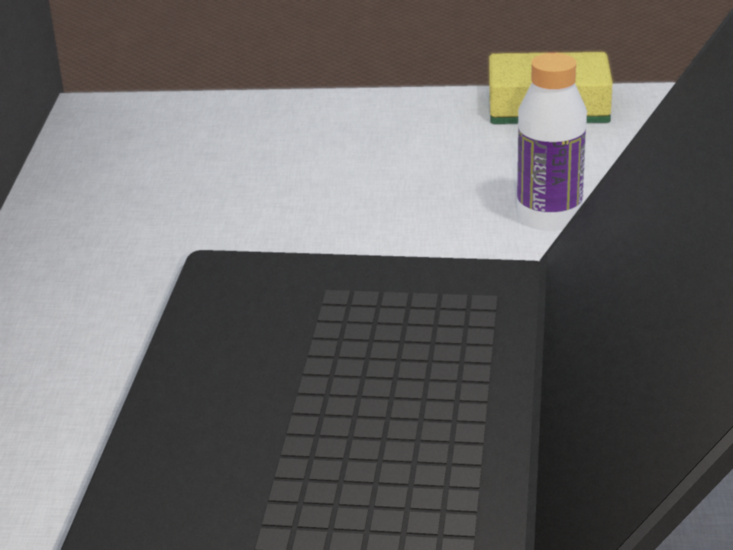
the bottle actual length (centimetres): 12.3
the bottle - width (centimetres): 4.6
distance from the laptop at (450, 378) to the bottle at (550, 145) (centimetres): 21.0
